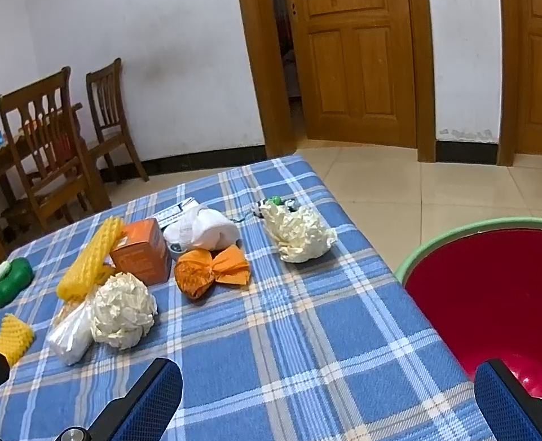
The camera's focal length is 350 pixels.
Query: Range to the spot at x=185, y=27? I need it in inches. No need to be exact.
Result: Roughly 73 in from the viewpoint.
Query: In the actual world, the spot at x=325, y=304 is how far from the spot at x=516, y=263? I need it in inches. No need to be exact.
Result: Roughly 10 in in a straight line.
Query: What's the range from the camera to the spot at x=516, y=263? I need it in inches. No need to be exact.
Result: Roughly 13 in from the viewpoint.
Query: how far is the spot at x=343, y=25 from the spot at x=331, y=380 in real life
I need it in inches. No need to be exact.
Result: 83 in or so.
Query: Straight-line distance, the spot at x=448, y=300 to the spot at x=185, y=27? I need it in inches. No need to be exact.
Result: Around 82 in, point to point.
